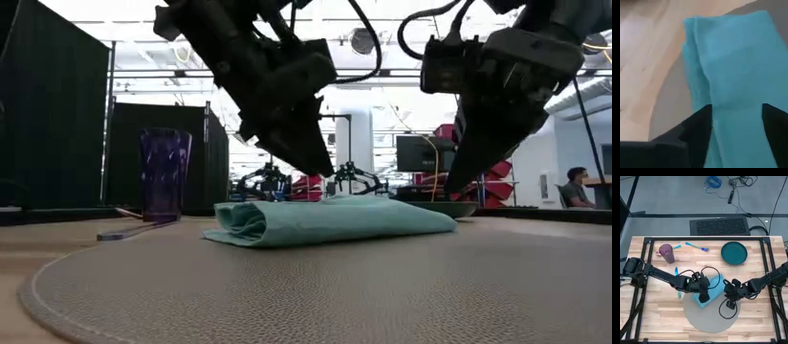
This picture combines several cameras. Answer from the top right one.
Question: Advance the TCP 1.1 inches along its approach direction: would it remain short of the napkin at (750, 70)? Answer in JSON.
Answer: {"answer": true}

Question: Lateral offset, tool tip to the napkin at (750, 70) (inches)? Answer in JSON. Positive means right.
Answer: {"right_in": 0.8}

Question: on the wrist cam picture how far up or down is the napkin at (750, 70) from where the fingers aim
Answer in inches. Answer in JSON. Count down as positive.
Answer: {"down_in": -0.5}

